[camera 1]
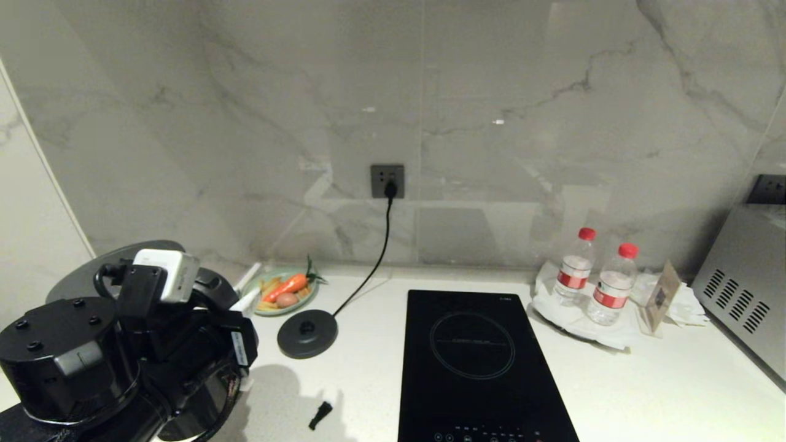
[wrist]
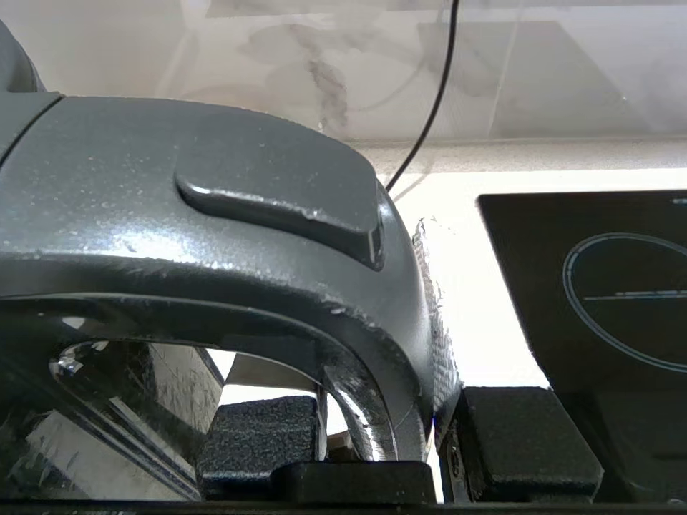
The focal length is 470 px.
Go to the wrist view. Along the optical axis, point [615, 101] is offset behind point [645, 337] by 14 cm.
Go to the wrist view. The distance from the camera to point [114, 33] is 53 cm.
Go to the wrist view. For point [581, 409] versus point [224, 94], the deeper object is point [224, 94].
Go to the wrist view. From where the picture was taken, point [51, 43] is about 54 cm away.
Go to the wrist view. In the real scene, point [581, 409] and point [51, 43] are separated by 70 cm, point to point.
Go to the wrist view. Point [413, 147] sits 59 cm from the camera.
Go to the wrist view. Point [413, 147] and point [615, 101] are 28 cm apart.
